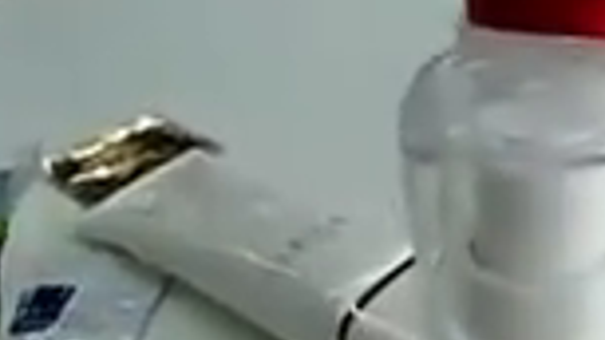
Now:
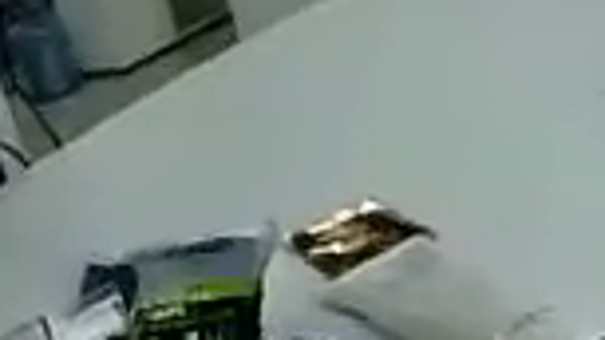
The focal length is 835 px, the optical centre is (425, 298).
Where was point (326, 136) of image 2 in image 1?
[110, 53]
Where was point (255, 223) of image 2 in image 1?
[16, 154]
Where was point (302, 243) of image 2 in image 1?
[63, 170]
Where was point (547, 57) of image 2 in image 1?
out of view
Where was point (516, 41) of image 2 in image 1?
out of view
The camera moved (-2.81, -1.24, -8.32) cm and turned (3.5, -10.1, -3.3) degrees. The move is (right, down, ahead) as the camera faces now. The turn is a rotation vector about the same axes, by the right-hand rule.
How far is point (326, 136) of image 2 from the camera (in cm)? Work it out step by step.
In image 1: (110, 53)
Lens distortion: too large to triangulate
Estimated depth ≈ 59.2 cm
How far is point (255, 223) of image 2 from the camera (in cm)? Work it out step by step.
In image 1: (16, 154)
Lens distortion: too large to triangulate
Estimated depth ≈ 49.2 cm
